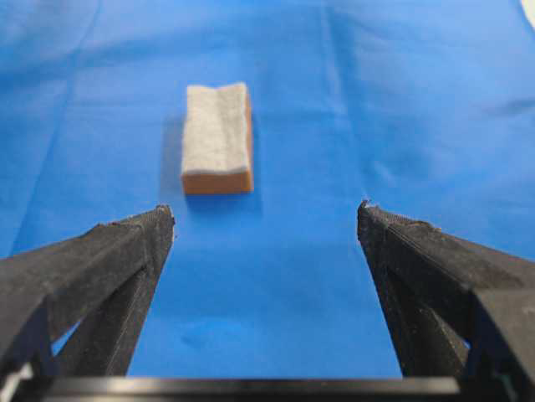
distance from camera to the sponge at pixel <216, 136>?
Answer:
Approximately 443 millimetres
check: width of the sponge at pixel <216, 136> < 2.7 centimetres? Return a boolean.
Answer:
False
